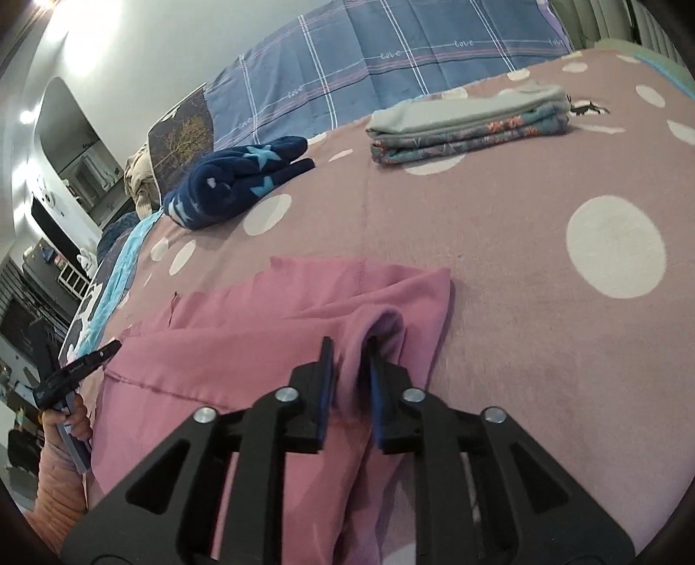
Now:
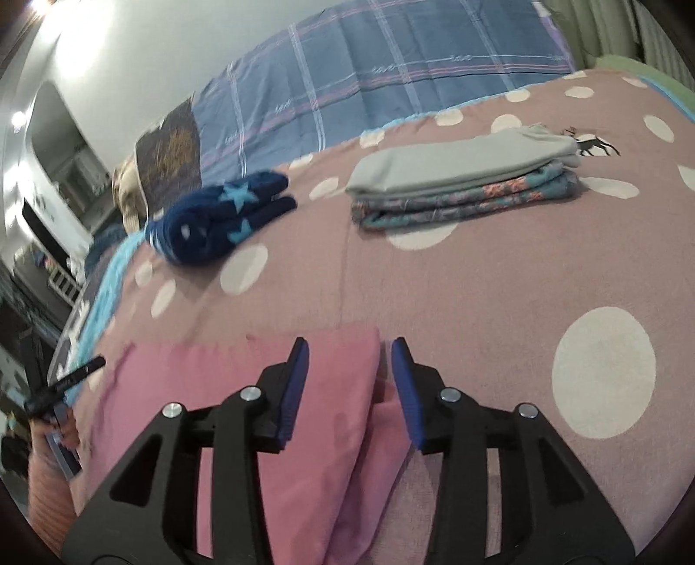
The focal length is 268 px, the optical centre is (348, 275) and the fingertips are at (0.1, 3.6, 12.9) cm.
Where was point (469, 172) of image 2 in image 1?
[473, 114]
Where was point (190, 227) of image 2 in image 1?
[215, 179]
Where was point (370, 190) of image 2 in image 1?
[388, 131]
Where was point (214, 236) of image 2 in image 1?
[238, 189]
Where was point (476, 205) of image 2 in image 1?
[480, 138]
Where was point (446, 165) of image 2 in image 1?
[452, 111]
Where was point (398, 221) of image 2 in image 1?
[413, 154]
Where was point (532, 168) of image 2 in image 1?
[527, 109]
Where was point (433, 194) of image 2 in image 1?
[442, 132]
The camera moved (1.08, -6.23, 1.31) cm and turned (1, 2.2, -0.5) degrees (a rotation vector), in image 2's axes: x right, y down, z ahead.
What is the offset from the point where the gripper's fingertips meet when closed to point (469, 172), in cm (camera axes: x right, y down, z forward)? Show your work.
In image 1: (473, 114)
Lens distortion: too large to triangulate
Estimated depth ≈ 19.2 cm
Right of the camera ≈ 10.0 cm
Down from the camera ≈ -8.4 cm
From the fingertips = (right, down, depth) - fingertips = (10.0, -8.4, 19.2) - (0.1, 3.6, 12.9) = (9.9, -12.0, 6.3) cm
Would closing now pinch that exact spot? no
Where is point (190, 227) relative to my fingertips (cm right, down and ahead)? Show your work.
In image 1: (215, 179)
Lens distortion: too large to triangulate
Estimated depth ≈ 28.4 cm
Right of the camera ≈ -19.5 cm
Down from the camera ≈ -5.9 cm
From the fingertips = (right, down, depth) - fingertips = (-19.5, -5.9, 28.4) - (0.1, 3.6, 12.9) = (-19.6, -9.5, 15.5) cm
Would closing now pinch that exact spot? no
